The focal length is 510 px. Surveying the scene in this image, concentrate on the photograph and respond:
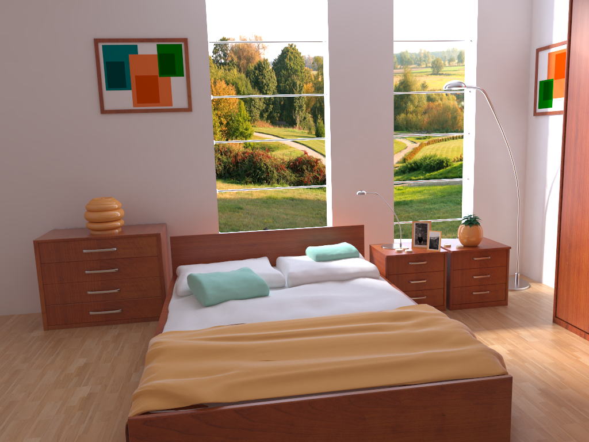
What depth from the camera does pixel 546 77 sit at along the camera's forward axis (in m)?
3.90

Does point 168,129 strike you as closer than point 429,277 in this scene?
No

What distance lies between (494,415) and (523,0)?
11.1 feet

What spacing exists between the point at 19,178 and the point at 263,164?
9.38 feet

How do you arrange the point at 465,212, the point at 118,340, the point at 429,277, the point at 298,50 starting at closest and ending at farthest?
the point at 118,340 → the point at 429,277 → the point at 465,212 → the point at 298,50

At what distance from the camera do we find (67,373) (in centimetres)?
279

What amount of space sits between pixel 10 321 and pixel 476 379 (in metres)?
3.21

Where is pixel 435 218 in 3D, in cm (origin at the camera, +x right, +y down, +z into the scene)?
(169, -3, 610)

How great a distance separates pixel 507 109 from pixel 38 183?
3645 mm

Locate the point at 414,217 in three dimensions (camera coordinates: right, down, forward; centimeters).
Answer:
(144, -4, 613)

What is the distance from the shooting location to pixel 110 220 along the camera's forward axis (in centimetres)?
348

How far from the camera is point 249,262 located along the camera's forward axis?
11.5 feet

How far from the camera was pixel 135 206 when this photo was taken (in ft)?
12.5

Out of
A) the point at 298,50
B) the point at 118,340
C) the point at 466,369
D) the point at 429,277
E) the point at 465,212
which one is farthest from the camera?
the point at 298,50

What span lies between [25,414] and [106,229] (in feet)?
4.62

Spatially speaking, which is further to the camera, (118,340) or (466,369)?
(118,340)

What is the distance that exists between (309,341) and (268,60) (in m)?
4.29

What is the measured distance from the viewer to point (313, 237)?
3.79 m

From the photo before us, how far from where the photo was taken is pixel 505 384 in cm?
195

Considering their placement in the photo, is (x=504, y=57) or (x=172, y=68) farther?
(x=504, y=57)

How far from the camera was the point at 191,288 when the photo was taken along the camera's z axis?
301cm

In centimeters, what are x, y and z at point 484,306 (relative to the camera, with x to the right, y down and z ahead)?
(134, 60, 360)

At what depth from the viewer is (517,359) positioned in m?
2.77
